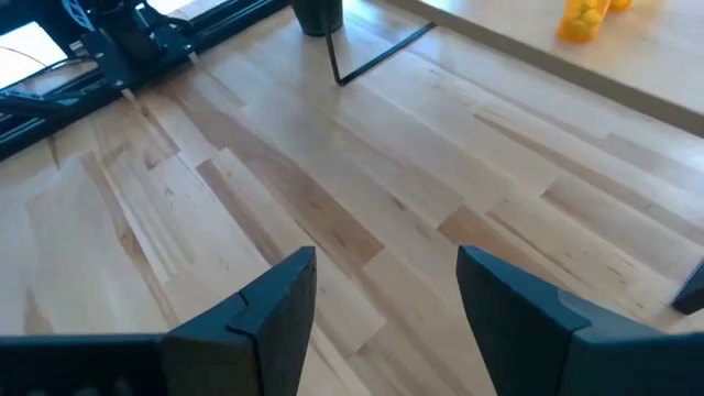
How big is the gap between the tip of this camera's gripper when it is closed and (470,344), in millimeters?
193

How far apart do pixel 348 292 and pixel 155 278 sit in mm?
185

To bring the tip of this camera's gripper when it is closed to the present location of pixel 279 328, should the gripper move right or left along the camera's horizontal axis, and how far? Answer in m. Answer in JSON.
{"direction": "left", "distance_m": 0.026}

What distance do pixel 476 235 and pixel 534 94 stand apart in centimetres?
20.2

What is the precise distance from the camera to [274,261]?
0.328 metres

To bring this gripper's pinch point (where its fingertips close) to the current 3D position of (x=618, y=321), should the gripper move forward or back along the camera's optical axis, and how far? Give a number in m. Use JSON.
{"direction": "back", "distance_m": 0.047}

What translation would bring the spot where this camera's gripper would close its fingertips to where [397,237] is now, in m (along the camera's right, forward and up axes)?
(0.025, 0.215, -0.016)

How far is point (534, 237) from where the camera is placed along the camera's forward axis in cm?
30.7

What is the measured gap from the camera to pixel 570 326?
0.061 metres

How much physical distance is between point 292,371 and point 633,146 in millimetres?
400

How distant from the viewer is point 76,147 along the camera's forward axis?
46.3 centimetres

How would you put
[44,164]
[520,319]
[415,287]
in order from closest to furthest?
[520,319] → [415,287] → [44,164]

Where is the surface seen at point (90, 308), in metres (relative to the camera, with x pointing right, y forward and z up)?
(-0.247, 0.324, -0.101)

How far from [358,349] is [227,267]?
14.4 centimetres

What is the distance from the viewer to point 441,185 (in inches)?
13.78

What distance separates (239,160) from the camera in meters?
0.409

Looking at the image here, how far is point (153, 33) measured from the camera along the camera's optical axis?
52.8 cm

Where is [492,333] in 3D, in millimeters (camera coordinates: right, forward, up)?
(32, 85, -32)

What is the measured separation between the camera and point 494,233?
0.313 meters

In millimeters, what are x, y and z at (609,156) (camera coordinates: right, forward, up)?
(244, 343, 41)

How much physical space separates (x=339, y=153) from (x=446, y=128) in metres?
0.121

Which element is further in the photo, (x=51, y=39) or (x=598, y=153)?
(x=51, y=39)

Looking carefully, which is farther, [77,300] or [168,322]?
[77,300]

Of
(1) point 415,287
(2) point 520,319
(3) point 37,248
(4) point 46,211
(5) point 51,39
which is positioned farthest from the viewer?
(5) point 51,39

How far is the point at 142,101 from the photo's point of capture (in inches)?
19.80

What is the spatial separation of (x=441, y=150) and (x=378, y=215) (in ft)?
0.334

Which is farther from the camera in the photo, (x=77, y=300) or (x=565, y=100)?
(x=565, y=100)
